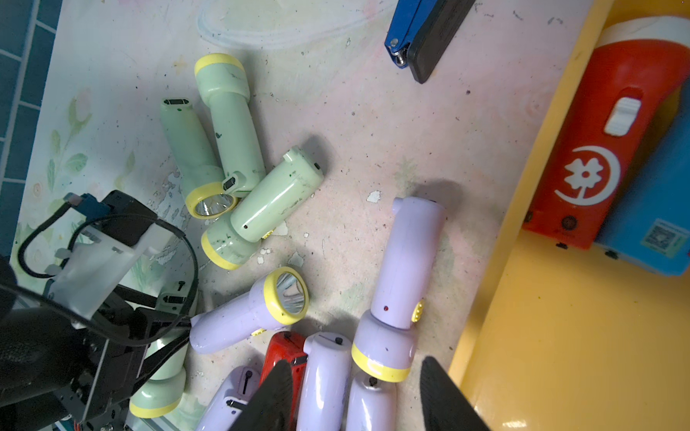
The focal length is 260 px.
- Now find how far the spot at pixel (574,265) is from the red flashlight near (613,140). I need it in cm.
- 7.7 cm
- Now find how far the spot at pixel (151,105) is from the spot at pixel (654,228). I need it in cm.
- 48.2 cm
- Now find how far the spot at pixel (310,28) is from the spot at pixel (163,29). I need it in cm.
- 21.5 cm
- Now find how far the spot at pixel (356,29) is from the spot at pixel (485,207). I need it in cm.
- 18.7 cm
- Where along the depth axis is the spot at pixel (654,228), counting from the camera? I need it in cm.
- 13.8 cm
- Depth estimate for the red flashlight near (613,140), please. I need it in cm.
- 14.4 cm
